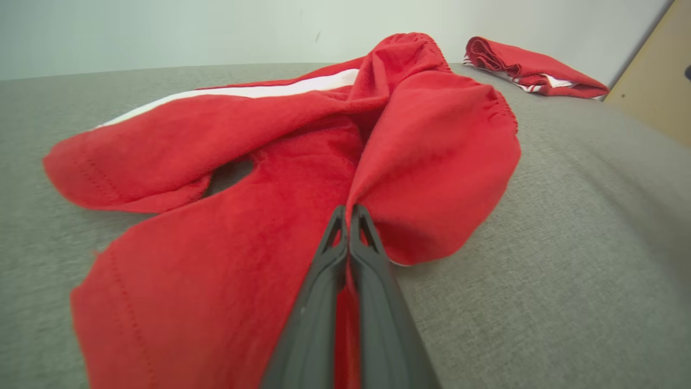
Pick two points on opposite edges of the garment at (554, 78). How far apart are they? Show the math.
True span ≈ 23.8 cm
Opposite edges: (465, 53), (606, 93)
Apparent span = √((606 - 465)² + (93 - 53)²) = 147 px
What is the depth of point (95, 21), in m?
0.345
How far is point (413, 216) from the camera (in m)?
0.115
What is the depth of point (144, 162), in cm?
11.6
